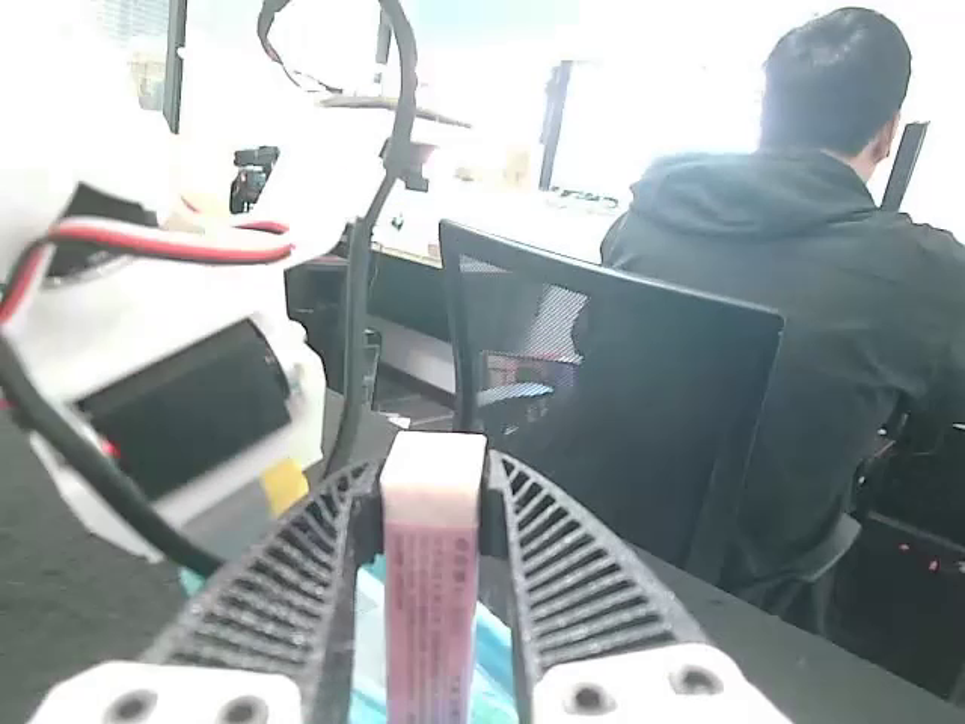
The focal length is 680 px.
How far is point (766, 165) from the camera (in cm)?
72.3
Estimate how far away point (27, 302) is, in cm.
10.5
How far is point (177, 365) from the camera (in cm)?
11.9
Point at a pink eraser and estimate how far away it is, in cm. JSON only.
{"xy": [430, 589], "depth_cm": 12.4}
